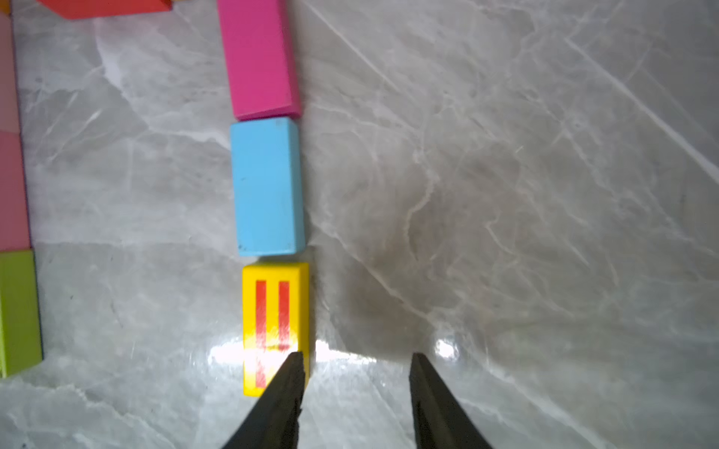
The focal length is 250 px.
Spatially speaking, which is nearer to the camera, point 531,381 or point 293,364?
point 293,364

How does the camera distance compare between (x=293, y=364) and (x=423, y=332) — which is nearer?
(x=293, y=364)

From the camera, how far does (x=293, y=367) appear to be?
0.277 feet

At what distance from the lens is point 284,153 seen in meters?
0.11

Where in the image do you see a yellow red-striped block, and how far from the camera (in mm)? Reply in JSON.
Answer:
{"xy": [273, 323], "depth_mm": 118}

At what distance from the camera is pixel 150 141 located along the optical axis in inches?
5.29

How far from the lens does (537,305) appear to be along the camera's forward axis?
12.0 cm

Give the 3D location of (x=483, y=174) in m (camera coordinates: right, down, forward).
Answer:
(0.060, -0.022, 0.120)

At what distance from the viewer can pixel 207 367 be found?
0.14 meters

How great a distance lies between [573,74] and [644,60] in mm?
30

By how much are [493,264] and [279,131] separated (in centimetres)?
11.6

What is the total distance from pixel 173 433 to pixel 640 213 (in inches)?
10.18

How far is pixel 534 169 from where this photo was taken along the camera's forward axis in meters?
0.12

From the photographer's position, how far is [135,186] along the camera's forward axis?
136mm

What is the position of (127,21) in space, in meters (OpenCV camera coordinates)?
(-0.121, -0.099, 0.133)

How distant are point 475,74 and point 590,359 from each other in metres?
0.14

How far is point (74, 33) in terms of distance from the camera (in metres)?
0.14

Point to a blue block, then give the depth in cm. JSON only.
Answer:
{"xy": [268, 186], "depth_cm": 11.6}

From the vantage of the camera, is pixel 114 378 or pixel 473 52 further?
pixel 114 378
